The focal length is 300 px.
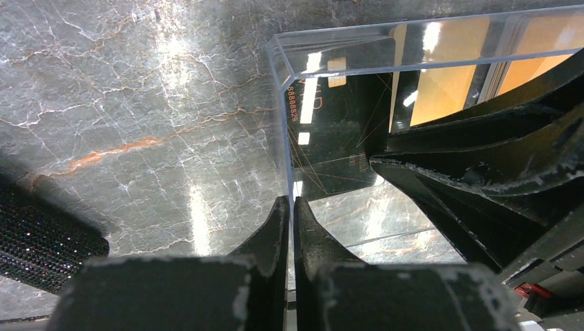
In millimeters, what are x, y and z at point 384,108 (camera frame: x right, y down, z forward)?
(45, -30, 152)

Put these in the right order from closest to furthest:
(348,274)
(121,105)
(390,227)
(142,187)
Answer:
(348,274)
(121,105)
(142,187)
(390,227)

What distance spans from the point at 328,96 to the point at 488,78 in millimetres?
110

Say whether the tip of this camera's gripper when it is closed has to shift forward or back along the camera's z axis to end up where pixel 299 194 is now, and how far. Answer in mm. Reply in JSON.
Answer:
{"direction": "forward", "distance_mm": 28}

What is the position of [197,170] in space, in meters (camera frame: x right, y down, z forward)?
(-0.062, 0.002, 0.186)

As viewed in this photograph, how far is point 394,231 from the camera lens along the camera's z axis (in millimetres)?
260

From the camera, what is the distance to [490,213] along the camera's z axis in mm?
117

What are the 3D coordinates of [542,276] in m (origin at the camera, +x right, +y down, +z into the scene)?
(0.082, 0.037, 0.099)

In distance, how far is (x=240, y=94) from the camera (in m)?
0.16

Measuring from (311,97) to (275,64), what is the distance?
2.6 centimetres

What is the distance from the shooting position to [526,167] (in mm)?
75

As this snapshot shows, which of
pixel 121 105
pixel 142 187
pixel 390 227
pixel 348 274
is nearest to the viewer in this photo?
pixel 348 274

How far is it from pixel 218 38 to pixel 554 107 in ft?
0.44

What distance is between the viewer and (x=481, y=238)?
0.387ft

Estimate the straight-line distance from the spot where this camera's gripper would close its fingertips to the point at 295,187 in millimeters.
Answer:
26

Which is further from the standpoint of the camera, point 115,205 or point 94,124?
point 115,205

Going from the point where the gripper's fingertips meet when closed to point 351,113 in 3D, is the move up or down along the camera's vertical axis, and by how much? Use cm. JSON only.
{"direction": "up", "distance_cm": 4.5}

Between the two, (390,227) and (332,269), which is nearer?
(332,269)

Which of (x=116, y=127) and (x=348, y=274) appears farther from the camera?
(x=116, y=127)

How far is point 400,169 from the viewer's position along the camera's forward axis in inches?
5.60

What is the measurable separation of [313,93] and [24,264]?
17.5 cm

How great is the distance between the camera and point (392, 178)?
0.16 m

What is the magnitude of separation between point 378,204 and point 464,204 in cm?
11.1

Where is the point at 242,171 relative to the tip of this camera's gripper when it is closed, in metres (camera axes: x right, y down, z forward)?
(-0.033, -0.015, 0.043)

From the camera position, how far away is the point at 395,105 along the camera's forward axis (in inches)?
6.93

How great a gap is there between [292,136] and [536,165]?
0.339ft

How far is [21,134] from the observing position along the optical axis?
0.15 m
